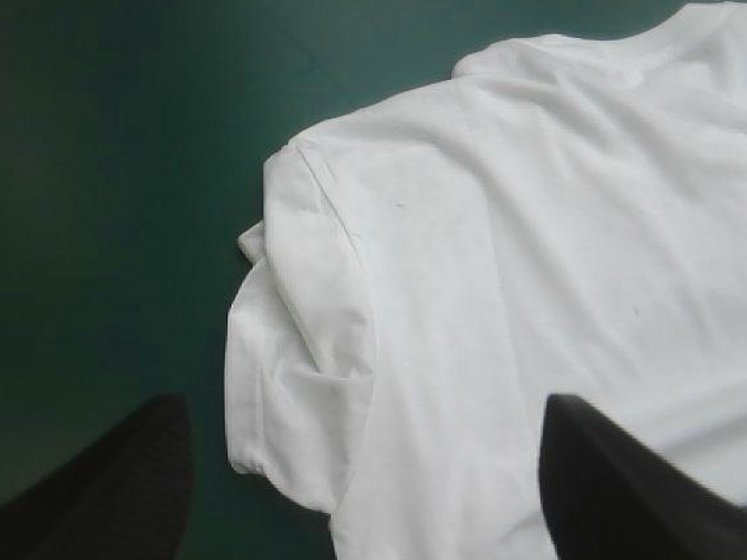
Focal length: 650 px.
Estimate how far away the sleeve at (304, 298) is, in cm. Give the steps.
True size ~ 19.2 cm
Opposite edges: (292, 499), (312, 170)
Apparent size = sqrt((312 - 292)**2 + (499 - 170)**2) = 330 px
Depth = focal length * true size / apparent size = 650 * 19.2 / 330 = 37.8 cm
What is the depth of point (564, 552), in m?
0.109
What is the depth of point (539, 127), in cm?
41.4
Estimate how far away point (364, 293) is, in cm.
37.0
